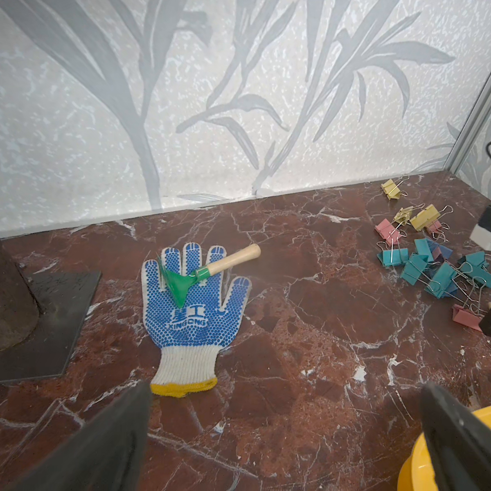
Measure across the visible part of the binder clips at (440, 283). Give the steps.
Real size ≈ 5.4 cm
Edge pixels: (433, 295), (452, 266)
Apparent size = sqrt((452 - 433)^2 + (295 - 266)^2) = 35 px
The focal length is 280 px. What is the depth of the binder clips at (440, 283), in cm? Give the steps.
Distance from the camera = focal length * real size / apparent size = 280 * 5.4 / 35 = 43.2 cm
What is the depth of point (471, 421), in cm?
7.2
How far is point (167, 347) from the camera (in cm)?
32.7
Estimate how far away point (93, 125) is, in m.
0.421
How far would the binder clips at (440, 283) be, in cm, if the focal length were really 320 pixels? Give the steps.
Distance from the camera = focal length * real size / apparent size = 320 * 5.4 / 35 = 49.4 cm
